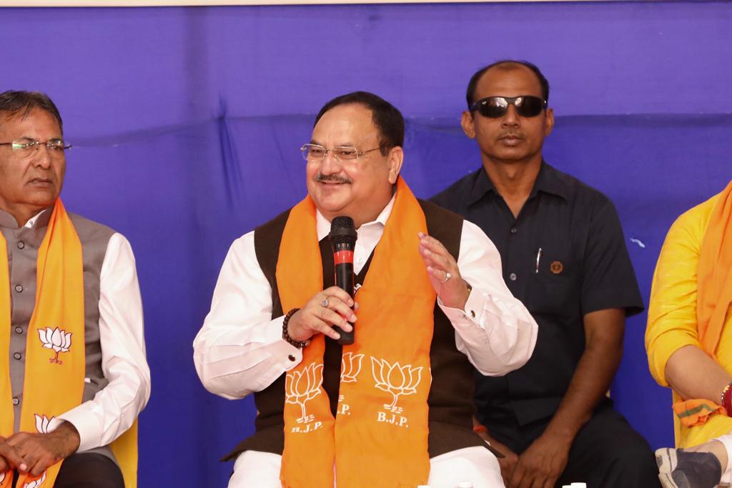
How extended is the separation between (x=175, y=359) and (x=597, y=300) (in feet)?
7.95

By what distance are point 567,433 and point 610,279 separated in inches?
30.7

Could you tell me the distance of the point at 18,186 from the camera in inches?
298

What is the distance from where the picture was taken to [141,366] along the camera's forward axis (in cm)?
757

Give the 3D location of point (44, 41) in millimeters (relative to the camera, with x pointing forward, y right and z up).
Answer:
(9938, -1519, 960)

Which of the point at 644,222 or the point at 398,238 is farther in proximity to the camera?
the point at 644,222

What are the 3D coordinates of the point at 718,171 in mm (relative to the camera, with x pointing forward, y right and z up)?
(10121, 1699, 351)

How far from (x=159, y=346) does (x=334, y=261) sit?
312 cm

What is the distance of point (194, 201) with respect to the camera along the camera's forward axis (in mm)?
10060

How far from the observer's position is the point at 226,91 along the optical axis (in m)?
10.1

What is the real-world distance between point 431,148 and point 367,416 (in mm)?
3507

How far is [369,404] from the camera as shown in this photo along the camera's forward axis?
6836 millimetres

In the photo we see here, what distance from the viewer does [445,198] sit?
358 inches

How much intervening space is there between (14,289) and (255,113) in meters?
2.83

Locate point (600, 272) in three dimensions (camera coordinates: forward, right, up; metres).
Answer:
(8.57, 0.95, -0.12)

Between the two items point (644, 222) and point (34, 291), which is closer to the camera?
point (34, 291)

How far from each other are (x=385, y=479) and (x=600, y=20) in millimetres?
4048

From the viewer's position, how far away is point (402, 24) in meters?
10.1

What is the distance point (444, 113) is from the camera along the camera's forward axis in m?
10.1

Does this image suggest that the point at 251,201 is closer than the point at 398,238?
No

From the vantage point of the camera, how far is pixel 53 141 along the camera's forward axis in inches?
303
